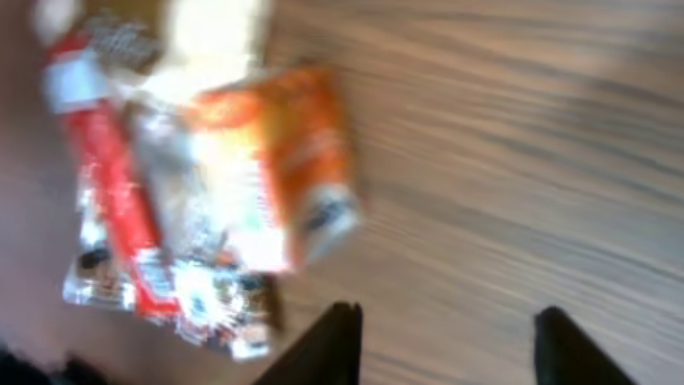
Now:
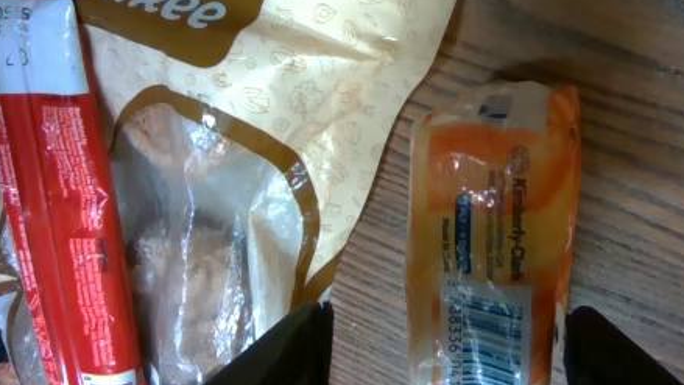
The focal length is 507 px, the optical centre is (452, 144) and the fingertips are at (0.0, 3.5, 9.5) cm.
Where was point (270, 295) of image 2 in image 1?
[207, 198]
